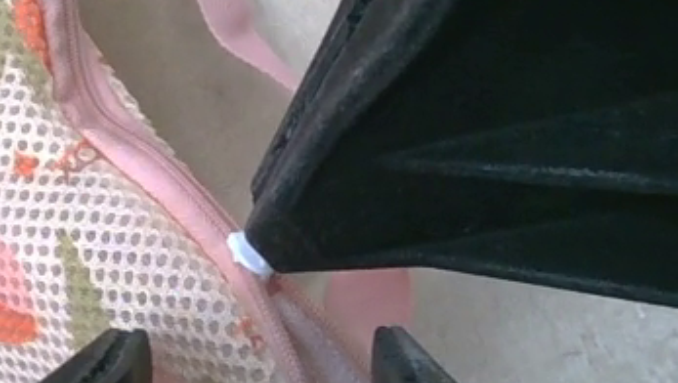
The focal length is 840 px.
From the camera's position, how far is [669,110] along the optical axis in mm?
96

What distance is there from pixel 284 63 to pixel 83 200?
8.8cm

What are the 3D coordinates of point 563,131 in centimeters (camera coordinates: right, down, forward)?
(2.7, -0.7, 10.2)

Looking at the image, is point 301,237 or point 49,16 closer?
point 301,237

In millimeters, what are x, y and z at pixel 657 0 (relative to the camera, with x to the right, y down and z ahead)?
(32, -19, 86)

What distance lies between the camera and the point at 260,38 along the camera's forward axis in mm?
231

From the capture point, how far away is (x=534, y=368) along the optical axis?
225 millimetres

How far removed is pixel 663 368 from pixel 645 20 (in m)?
0.16

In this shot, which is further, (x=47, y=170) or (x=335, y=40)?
(x=47, y=170)

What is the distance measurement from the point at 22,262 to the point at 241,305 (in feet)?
0.16

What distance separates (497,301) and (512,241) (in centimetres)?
10.7

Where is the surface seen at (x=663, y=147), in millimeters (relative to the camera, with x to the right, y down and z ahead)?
(36, -5, 96)

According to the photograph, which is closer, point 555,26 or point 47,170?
point 555,26

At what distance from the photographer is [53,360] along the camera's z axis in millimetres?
161

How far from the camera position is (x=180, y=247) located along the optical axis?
5.95 inches

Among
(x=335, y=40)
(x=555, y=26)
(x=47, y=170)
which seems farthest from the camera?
(x=47, y=170)

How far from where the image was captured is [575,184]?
101 mm

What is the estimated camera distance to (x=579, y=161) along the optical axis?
3.95 inches

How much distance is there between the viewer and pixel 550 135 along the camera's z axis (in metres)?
0.10

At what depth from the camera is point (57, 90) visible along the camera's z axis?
0.556ft

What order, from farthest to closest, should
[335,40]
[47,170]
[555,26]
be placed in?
[47,170], [335,40], [555,26]

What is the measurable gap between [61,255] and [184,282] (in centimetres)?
2.7
